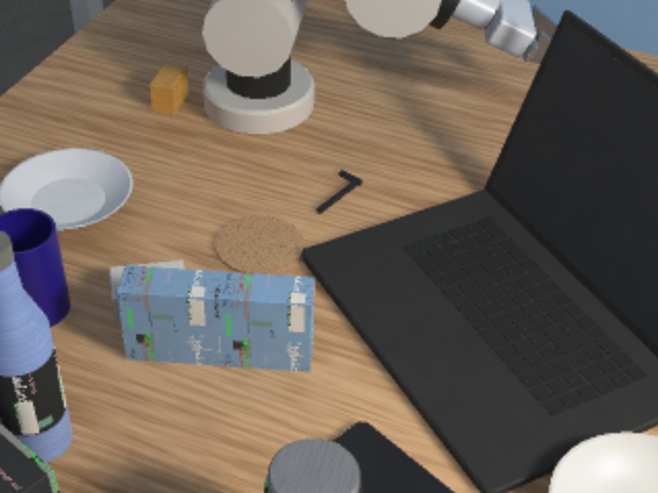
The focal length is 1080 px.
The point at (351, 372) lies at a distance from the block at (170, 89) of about 484 millimetres.
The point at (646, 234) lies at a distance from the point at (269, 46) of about 478 millimetres.
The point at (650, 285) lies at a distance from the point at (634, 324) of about 44 millimetres.
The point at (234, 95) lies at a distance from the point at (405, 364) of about 462 millimetres.
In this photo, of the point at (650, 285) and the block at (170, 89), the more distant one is the block at (170, 89).
